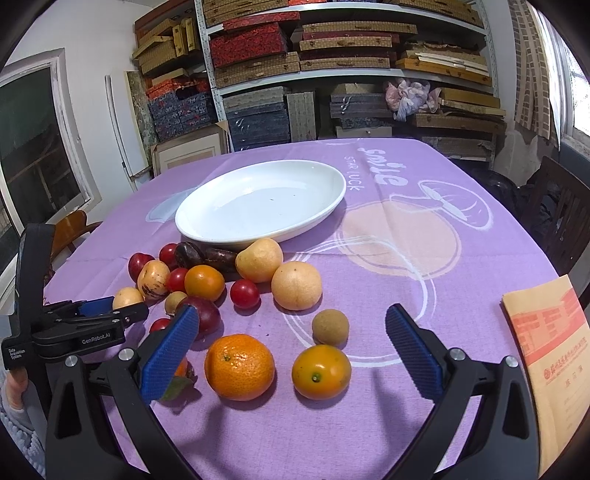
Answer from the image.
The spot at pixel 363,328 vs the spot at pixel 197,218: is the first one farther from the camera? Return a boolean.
False

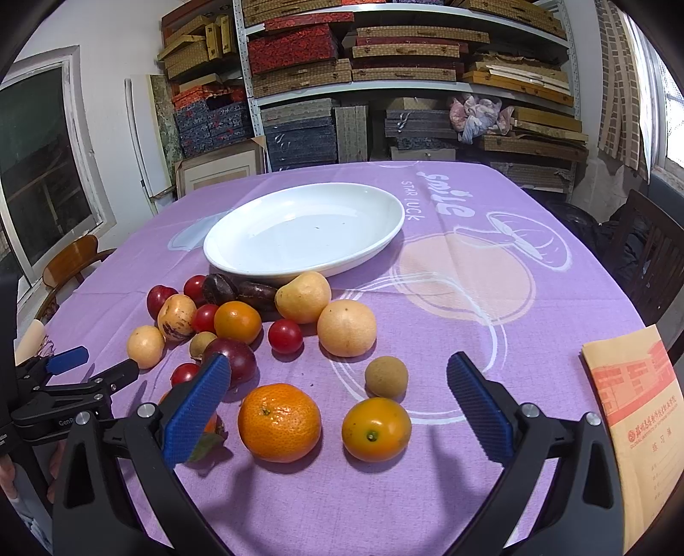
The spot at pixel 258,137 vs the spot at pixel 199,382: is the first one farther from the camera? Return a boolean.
True

